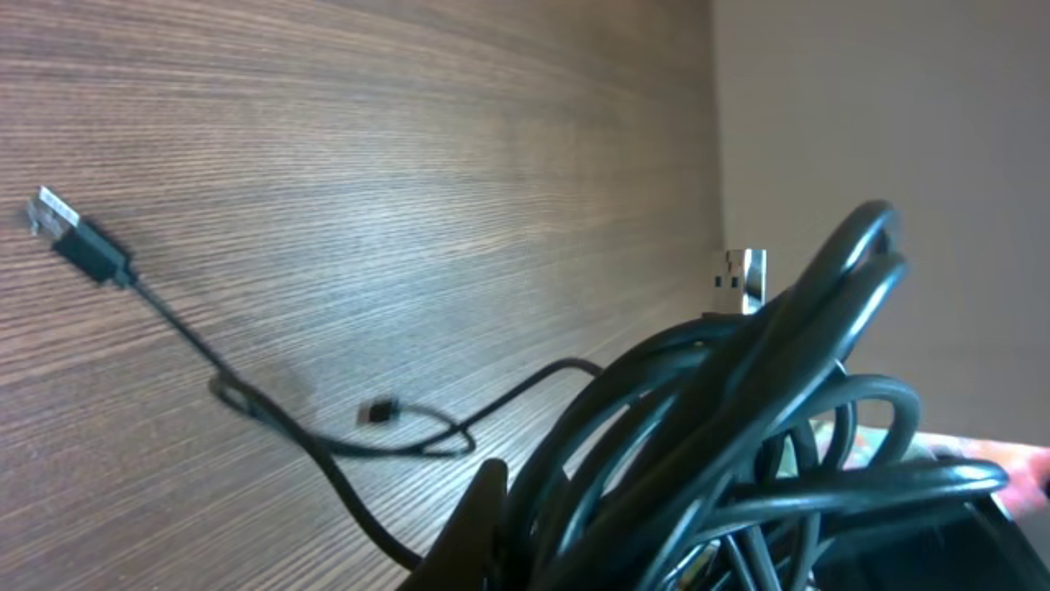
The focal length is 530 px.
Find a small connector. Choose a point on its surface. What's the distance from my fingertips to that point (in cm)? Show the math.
Where the fingertips would meet: at (520, 485), depth ≈ 9.5 cm
Small connector: at (82, 243), depth ≈ 20.1 cm
Ahead = object depth − fingertip depth = 20.1 − 9.5 = 10.6 cm
Right of the fingertips ≈ -16.8 cm
Down from the fingertips ≈ -5.4 cm
Total distance = √(ahead² + right² + down²) = √(10.6² + (-16.8)² + (-5.4)²) = 20.6 cm
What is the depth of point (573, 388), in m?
0.496
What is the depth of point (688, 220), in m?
0.741
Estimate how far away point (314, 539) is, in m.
0.282
